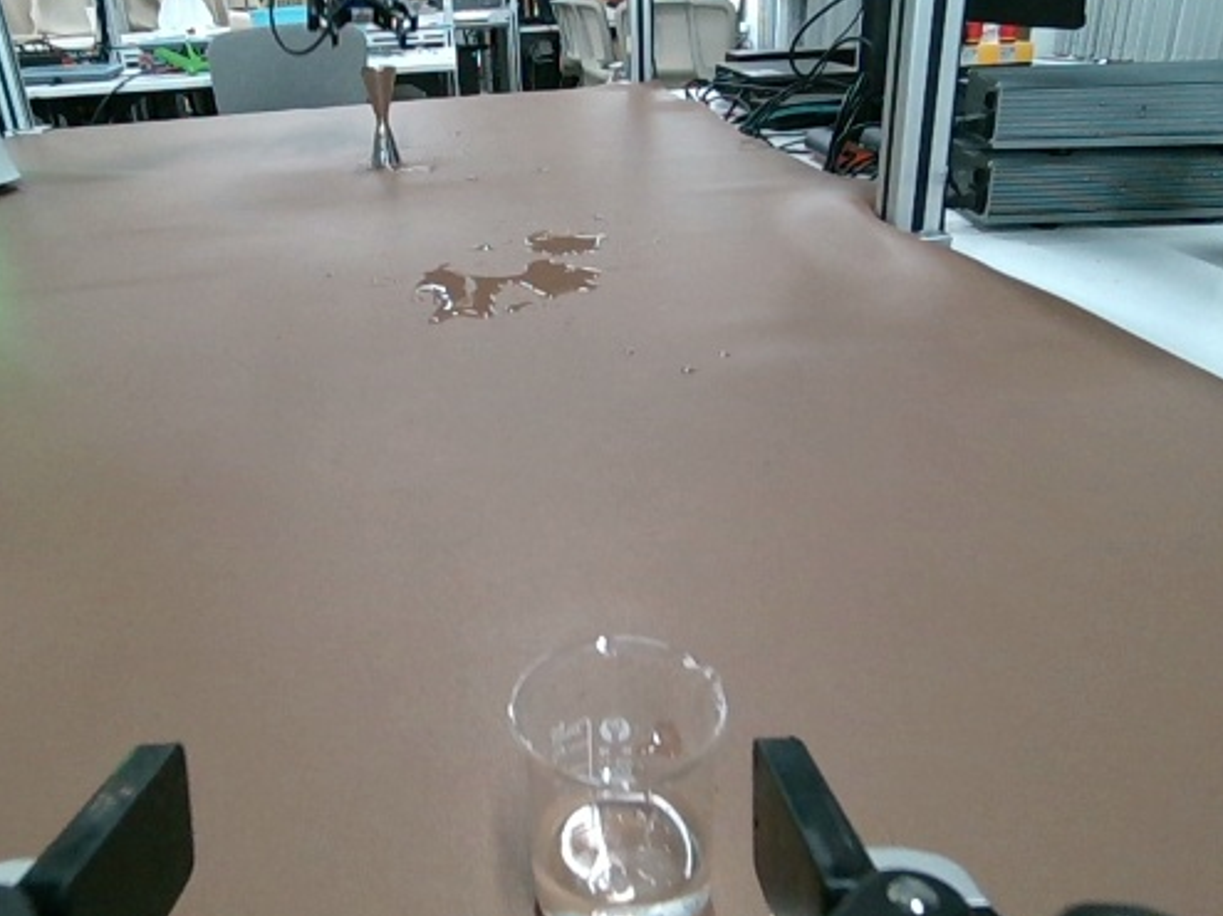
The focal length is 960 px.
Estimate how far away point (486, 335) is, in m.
0.623
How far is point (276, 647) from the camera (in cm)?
34.2
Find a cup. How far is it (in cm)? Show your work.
Pixel: (612, 875)
Edge pixels: (531, 799), (711, 799)
Apparent span = 711 − 531 = 180 px
True span ≈ 4.7 cm
Depth = focal length × true span ÷ apparent span = 960 × 4.7 ÷ 180 = 25.1 cm
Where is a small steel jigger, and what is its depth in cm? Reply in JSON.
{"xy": [380, 77], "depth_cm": 114.2}
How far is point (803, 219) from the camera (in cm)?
83.8
